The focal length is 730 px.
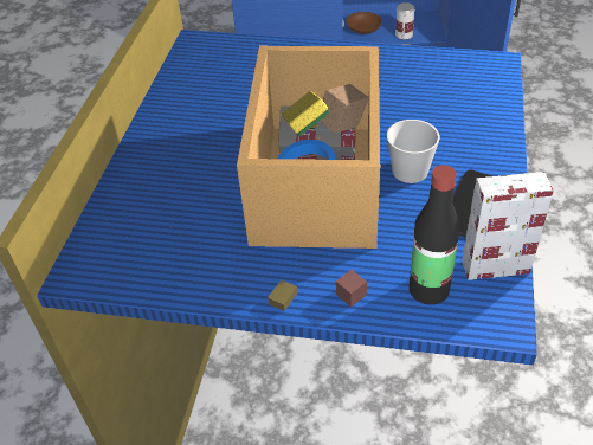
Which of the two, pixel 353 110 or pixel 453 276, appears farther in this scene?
pixel 353 110

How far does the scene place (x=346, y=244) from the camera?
1.124m

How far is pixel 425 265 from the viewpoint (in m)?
0.989

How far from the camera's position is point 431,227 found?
94.1 centimetres

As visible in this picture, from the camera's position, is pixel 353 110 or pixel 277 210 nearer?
pixel 277 210

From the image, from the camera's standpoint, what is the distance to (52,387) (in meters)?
2.049

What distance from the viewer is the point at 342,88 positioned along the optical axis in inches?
45.83

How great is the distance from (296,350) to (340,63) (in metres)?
1.076

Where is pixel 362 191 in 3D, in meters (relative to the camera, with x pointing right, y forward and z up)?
(0.095, 1.039, 0.045)

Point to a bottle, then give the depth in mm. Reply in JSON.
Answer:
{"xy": [436, 240], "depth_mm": 947}

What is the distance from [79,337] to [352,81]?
0.638 m

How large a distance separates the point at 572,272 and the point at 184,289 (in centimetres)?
153.2

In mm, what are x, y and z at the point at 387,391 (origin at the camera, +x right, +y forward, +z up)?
(249, 1982, -460)

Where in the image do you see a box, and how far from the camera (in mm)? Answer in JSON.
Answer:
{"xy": [506, 224], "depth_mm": 990}

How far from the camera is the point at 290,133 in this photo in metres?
1.214

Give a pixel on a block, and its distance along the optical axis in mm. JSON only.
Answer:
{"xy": [350, 288], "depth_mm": 1035}

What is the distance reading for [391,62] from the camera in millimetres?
1470

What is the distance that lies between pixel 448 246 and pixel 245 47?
2.499 ft

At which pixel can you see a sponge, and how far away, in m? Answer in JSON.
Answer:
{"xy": [305, 113], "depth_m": 1.117}

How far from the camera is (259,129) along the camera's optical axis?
1145mm
